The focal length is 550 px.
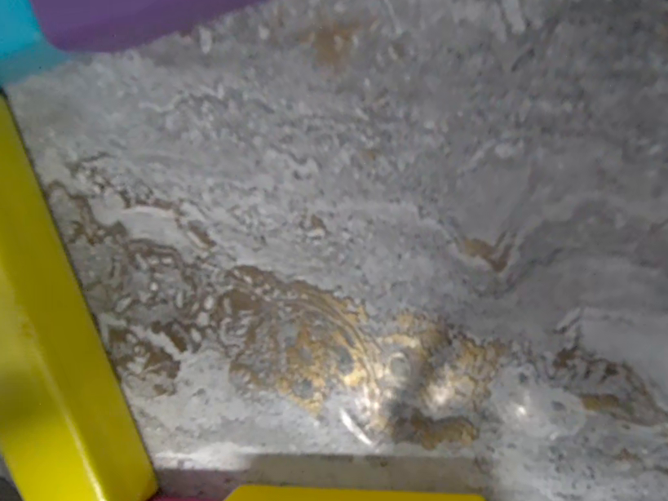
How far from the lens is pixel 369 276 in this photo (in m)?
0.102

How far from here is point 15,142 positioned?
5.30 inches

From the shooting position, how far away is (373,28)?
3.58 inches

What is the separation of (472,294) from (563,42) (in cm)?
3.9

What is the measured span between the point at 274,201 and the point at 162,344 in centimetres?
4.7

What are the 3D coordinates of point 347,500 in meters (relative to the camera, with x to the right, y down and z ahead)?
(0.003, 0.049, 0.112)

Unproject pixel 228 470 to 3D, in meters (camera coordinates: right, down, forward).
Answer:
(-0.024, 0.049, 0.135)

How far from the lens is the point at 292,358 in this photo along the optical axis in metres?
0.116

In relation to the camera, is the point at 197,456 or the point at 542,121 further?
the point at 197,456

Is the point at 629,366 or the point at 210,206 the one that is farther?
the point at 210,206

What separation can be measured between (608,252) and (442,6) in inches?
1.68

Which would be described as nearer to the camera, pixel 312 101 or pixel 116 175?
pixel 312 101

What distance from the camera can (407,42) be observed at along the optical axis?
89 mm

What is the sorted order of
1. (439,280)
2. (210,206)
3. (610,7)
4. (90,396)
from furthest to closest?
(90,396) → (210,206) → (439,280) → (610,7)

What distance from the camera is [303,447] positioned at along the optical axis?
0.121 metres

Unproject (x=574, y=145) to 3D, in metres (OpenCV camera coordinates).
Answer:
(0.036, -0.015, 0.079)

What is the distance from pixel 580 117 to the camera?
0.255 feet

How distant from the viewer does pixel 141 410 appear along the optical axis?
0.144 metres

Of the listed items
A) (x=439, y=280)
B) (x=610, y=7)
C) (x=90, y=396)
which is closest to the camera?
(x=610, y=7)

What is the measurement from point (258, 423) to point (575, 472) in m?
0.070

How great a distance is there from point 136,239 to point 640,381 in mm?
104

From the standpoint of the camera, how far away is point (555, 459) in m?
0.092

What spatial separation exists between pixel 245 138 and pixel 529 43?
0.174 ft
